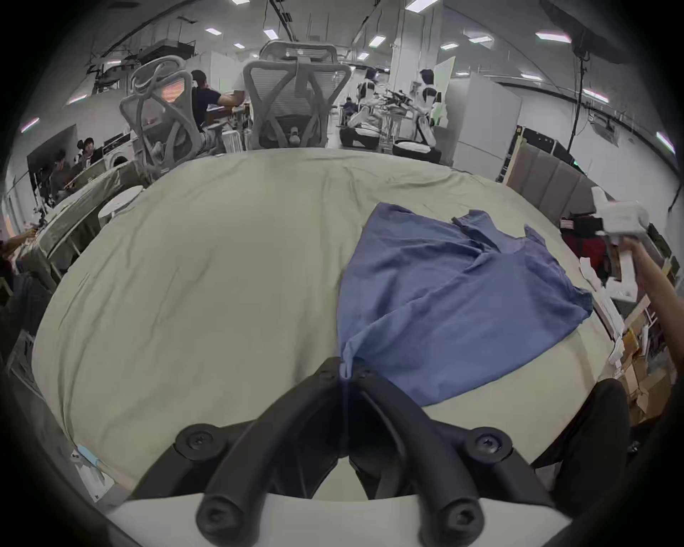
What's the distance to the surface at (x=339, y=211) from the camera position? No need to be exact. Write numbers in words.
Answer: Forty centimetres
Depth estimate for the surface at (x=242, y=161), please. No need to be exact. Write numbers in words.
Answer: Sixty-seven centimetres
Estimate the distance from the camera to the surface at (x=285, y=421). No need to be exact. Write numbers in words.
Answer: Six centimetres
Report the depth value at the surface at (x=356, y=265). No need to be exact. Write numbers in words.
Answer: Twenty-seven centimetres
